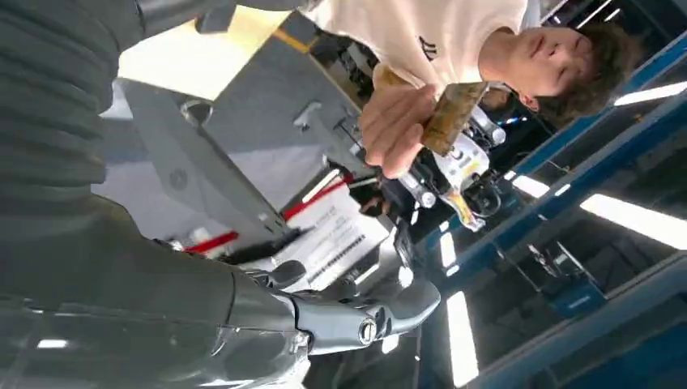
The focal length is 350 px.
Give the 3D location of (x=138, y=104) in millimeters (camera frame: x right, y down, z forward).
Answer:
(-882, -395, 1491)

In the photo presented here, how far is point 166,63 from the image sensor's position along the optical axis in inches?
19.87

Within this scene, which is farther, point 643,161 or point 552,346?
point 643,161

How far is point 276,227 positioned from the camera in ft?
4.90

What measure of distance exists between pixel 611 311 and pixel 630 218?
100.1 centimetres

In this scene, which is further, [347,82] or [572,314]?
[347,82]

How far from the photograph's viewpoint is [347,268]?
732.1cm

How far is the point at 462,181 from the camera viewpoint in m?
2.05

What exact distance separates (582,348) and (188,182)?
7.850 feet

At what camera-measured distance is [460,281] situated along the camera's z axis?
13.012ft

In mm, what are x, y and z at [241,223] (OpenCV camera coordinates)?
(-418, 107, 1436)

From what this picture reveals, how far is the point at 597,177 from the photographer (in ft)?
11.91

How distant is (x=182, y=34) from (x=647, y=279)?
253.7 centimetres

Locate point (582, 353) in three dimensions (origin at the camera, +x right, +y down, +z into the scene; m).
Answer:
(1.435, 0.944, 2.092)

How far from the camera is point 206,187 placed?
1436mm

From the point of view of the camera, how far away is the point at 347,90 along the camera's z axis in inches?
104.91

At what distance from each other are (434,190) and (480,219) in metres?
0.33

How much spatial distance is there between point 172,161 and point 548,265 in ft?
6.87

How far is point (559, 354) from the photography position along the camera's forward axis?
2.11 metres

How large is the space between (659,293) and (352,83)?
2.32 m
